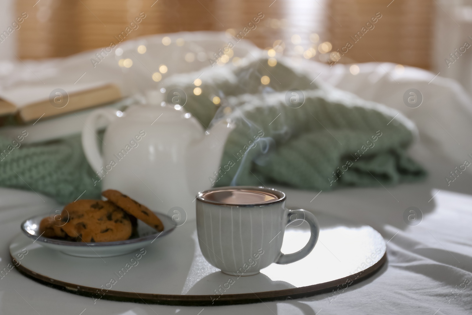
The small white saucer near 102,246: how long? Give it in centimeters. Digits only.
14.7
Estimate depth: the small white saucer near 102,246. Give it in centimeters. Digits only.
67.1
I need to know which is larger in reality, the white round tray near 205,282 or the chocolate chip cookie near 96,221.
white round tray
Ignore everything else; how wide is the white ceramic cup near 247,228? Give it in centimeters. Digits only.
11.6
Can you tell how far the chocolate chip cookie near 96,221 is from the camera? Give it in centimeters. Digits only.
69.8
